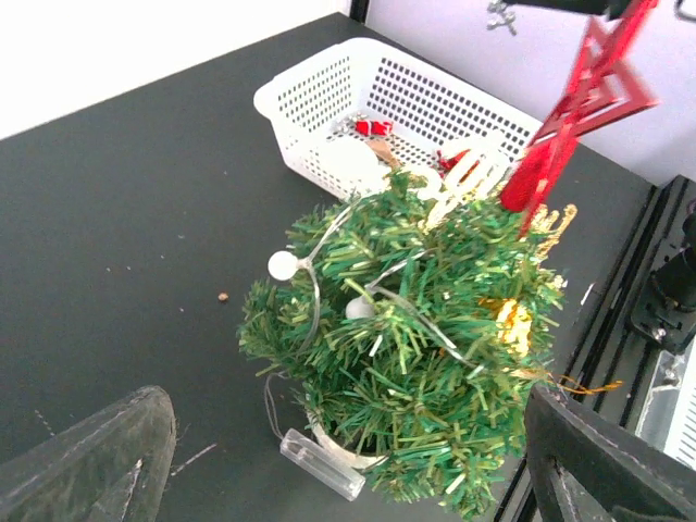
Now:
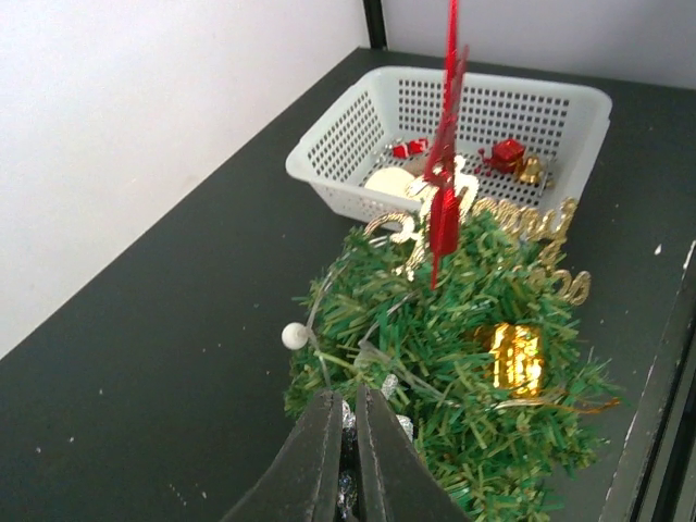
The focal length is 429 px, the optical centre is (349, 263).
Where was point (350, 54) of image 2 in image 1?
[327, 17]
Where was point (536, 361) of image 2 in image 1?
[526, 341]
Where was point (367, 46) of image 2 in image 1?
[346, 14]
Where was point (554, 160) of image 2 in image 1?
hidden
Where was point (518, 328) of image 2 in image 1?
[519, 308]
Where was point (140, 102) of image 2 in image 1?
out of view
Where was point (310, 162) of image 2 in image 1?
[278, 104]
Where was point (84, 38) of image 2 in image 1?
out of view
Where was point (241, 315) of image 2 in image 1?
[161, 243]
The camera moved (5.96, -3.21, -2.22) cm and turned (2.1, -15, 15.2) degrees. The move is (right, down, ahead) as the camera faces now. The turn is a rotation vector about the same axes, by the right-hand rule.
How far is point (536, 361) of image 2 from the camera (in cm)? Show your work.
Match in image 1: (526, 341)
Lens distortion: small
With the camera's turn undone = (526, 341) rotated by (-2.1, 15, -15.2) degrees = (698, 297)
Parallax in x = 698 - 536 = 162 px
Pixels from centre = 698 - 349 = 349 px
Depth = (focal length × move right - pixels from centre × move ahead) / parallax = (429 × 5.96 - 349 × (-2.22)) / 162 = (2556.84 - (-774.78)) / 162 = 3331.62 / 162 = 20.6 cm
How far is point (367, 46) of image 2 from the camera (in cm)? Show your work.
Match in image 1: (346, 14)
Lens distortion: small
With the camera's turn undone = (346, 14) rotated by (-2.1, 15, -15.2) degrees = (394, 26)
Parallax in x = 394 - 367 = 27 px
Pixels from centre = 394 - 349 = 45 px
Depth = (focal length × move right - pixels from centre × move ahead) / parallax = (429 × 5.96 - 45 × (-2.22)) / 27 = (2556.84 - (-99.9)) / 27 = 2656.74 / 27 = 98.4 cm
